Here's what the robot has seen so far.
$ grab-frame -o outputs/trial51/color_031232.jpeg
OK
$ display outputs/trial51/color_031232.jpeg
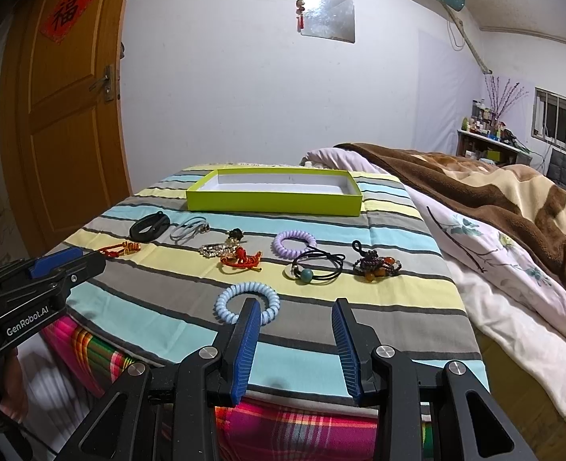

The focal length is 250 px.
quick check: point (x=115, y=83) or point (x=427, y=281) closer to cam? point (x=427, y=281)
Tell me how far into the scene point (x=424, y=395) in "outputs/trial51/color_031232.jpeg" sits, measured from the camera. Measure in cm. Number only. 5.8
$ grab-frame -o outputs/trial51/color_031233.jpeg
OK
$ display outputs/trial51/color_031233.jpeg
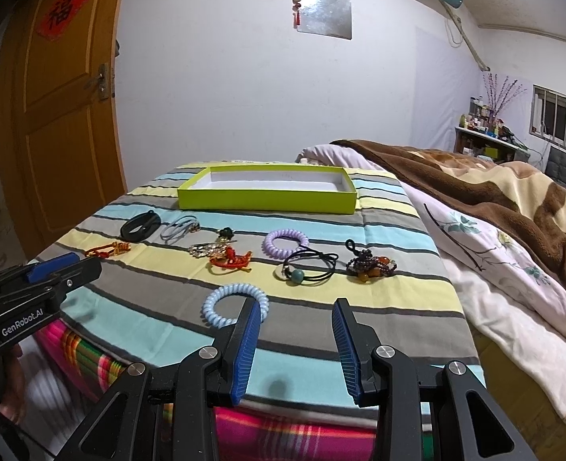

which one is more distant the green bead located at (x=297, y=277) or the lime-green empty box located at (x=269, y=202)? lime-green empty box
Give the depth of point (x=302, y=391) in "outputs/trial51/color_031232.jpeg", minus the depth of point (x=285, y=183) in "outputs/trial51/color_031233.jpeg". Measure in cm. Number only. -34.5
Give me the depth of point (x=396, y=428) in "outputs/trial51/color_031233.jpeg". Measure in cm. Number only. 4.1
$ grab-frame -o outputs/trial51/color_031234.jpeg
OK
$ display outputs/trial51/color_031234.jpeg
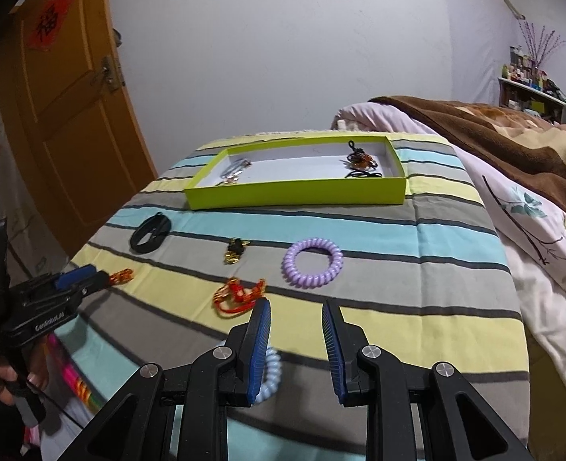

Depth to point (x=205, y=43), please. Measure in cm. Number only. 99.2
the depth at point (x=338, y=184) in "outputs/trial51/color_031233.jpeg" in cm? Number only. 47.5
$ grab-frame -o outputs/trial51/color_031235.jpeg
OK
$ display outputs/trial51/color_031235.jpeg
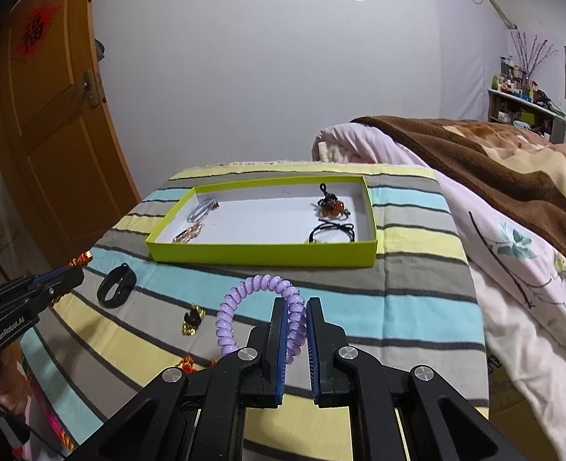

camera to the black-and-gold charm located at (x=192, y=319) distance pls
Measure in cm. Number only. 21.2
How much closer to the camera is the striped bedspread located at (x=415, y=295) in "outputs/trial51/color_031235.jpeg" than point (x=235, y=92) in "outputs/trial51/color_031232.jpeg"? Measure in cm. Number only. 108.5
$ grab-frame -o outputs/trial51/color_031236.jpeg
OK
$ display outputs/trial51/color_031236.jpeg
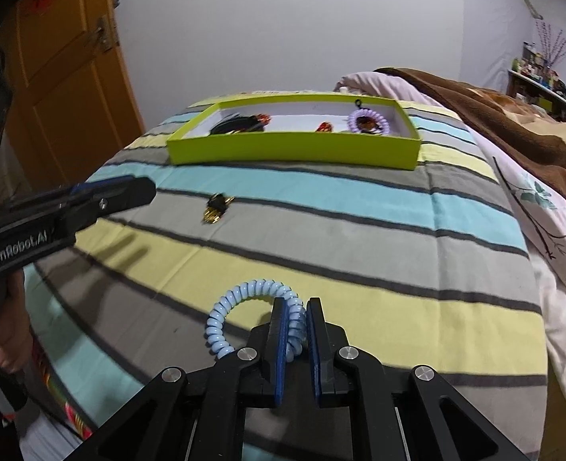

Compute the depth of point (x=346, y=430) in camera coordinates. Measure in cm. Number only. 8.1
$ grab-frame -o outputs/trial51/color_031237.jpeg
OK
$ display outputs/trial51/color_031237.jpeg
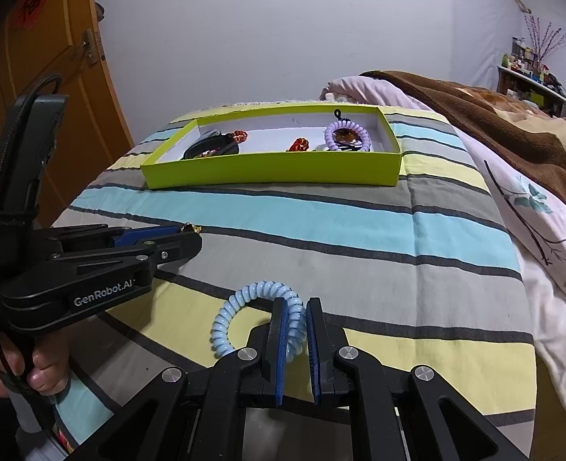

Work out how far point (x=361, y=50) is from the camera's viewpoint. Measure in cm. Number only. 109.0
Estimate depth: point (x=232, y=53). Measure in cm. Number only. 102.2
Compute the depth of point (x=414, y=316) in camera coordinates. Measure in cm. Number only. 12.1
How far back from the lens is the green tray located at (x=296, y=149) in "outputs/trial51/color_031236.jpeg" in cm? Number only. 23.1
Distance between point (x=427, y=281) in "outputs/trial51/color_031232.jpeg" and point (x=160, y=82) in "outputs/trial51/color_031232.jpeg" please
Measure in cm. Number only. 155.5
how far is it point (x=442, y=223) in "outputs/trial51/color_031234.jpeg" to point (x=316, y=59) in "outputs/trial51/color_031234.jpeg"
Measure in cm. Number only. 133.6
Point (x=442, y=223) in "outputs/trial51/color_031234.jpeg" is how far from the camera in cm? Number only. 21.3
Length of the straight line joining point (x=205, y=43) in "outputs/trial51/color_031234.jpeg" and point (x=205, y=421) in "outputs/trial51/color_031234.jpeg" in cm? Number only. 147.9
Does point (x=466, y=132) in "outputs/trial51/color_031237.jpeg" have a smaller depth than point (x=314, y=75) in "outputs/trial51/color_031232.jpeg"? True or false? true
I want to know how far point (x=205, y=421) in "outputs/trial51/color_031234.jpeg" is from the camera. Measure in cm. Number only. 4.6
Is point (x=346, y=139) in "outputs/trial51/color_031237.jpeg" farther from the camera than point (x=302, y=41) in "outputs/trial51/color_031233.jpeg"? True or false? false
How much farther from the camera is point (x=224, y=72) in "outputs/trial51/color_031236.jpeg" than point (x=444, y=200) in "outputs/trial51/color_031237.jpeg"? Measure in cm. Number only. 92.3
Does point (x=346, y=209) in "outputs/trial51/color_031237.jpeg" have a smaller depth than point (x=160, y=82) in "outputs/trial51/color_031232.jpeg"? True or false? true
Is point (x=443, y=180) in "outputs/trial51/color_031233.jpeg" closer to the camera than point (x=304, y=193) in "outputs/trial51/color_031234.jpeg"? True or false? false
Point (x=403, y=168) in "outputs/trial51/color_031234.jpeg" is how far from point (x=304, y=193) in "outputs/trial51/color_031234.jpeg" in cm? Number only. 11.9
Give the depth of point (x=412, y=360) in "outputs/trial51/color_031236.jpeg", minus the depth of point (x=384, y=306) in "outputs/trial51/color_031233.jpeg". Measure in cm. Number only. -9.5
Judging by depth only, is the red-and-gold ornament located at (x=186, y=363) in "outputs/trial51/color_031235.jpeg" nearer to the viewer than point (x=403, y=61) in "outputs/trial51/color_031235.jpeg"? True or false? true
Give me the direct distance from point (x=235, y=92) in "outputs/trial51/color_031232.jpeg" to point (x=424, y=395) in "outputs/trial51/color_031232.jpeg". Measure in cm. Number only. 154.2
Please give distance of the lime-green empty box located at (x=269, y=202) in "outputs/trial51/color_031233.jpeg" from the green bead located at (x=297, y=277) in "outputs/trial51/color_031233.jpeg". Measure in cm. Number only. 16.2
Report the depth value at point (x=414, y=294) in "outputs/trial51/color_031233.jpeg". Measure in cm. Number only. 20.2
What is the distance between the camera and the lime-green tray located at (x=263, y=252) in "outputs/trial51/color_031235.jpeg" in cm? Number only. 25.1
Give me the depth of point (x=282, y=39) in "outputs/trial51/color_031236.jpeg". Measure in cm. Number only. 101.5
